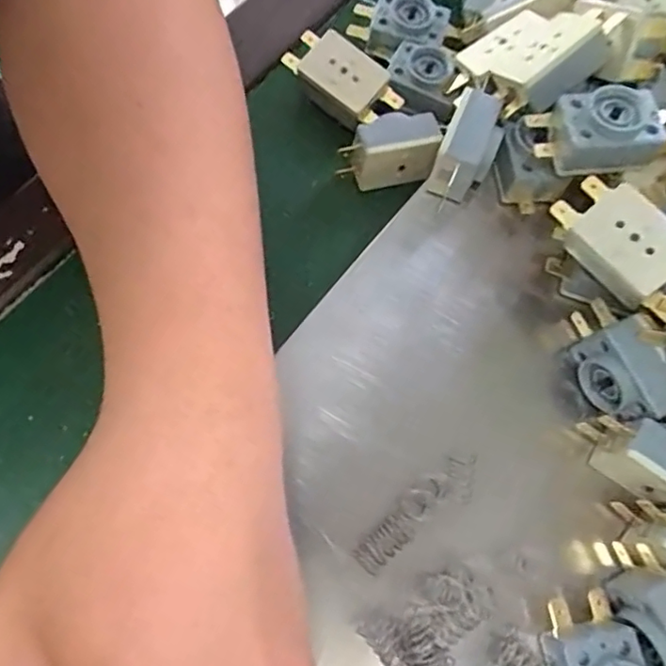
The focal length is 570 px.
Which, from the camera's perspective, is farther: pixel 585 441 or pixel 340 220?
pixel 340 220

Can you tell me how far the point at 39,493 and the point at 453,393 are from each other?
0.17 metres

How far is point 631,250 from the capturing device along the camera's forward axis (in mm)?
206

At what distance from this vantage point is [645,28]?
0.778ft

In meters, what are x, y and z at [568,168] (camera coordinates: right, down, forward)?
(0.092, -0.064, 0.227)

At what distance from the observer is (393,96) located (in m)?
0.28

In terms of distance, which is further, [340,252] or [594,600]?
[340,252]

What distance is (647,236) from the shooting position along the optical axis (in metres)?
0.20

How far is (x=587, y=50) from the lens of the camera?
240 millimetres

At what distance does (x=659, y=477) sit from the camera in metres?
0.20

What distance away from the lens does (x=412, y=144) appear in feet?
0.84

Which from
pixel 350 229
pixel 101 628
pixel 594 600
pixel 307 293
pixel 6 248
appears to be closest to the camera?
pixel 101 628

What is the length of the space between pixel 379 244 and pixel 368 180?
0.04 m

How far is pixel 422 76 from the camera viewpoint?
28.3cm

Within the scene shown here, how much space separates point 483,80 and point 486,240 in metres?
0.07

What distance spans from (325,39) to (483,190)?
10.4 centimetres

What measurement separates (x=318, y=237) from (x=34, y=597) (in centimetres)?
22.9

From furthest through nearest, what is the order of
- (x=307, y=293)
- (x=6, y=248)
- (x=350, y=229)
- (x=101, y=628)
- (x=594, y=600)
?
1. (x=307, y=293)
2. (x=350, y=229)
3. (x=6, y=248)
4. (x=594, y=600)
5. (x=101, y=628)

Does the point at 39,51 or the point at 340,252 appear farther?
the point at 340,252

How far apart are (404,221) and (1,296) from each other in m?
0.17

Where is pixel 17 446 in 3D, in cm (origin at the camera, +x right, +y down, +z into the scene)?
(-12.4, 4.5, 22.2)

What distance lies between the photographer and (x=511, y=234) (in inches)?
10.02

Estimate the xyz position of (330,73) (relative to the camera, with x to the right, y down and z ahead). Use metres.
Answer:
(-0.001, -0.121, 0.272)
